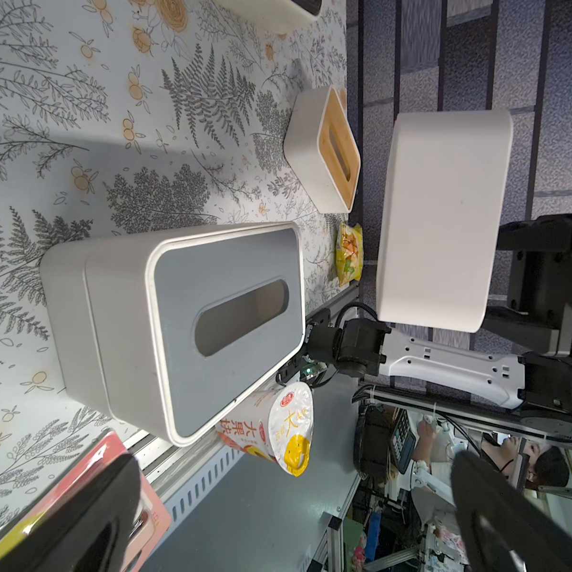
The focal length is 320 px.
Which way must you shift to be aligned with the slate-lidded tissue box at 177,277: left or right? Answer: I'd say left.
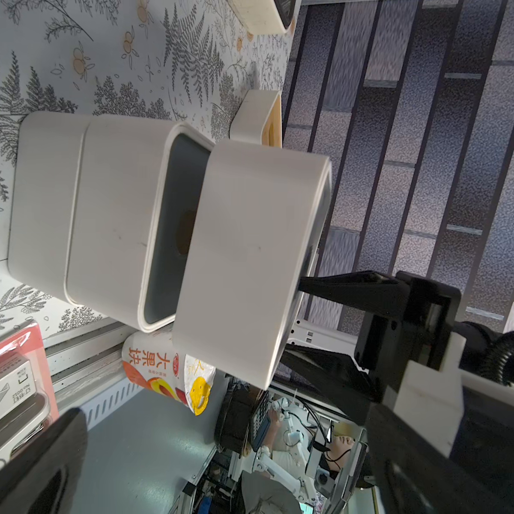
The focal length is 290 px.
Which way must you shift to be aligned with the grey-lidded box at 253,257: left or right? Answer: I'd say right.
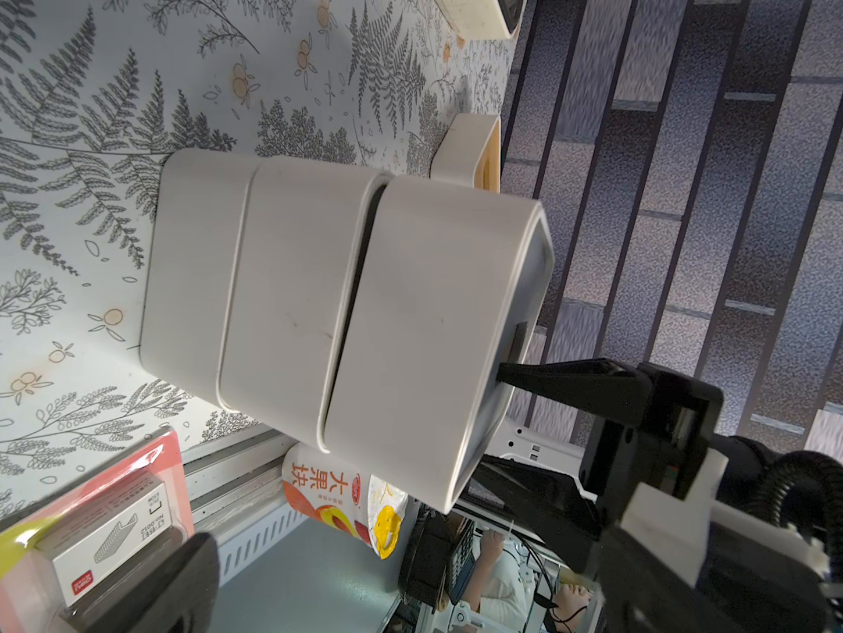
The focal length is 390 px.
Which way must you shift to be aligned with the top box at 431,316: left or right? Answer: I'd say right.
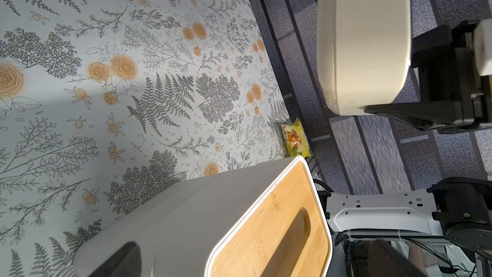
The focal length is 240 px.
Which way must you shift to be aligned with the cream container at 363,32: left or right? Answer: I'd say right.
